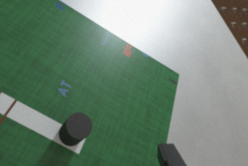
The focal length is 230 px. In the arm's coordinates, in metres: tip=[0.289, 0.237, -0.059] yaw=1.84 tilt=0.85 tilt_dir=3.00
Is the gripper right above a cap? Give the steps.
Cap: pixel (75, 129)
Going straight down, the gripper lands at: (66, 158)
Error right in the picture ~ -0.002 m
Error up in the picture ~ 0.015 m
Picture right, in the arm's axes = (cos(yaw), sin(yaw)) = (cos(1.84), sin(1.84)) = (-0.266, 0.964)
Picture up, in the arm's axes = (-sin(yaw), cos(yaw)) = (-0.964, -0.266)
Move = error right * picture right + error up * picture up = -0.002 * (-0.266, 0.964) + 0.015 * (-0.964, -0.266) = (-0.014, -0.006) m
Goal = tip + move = (0.289, 0.237) + (-0.014, -0.006) = (0.275, 0.231) m
Length of the move = sqrt((-0.014)**2 + (-0.006)**2) = 0.015 m
Lined up (within 0.02 m)? 0.015 < 0.02, so yes
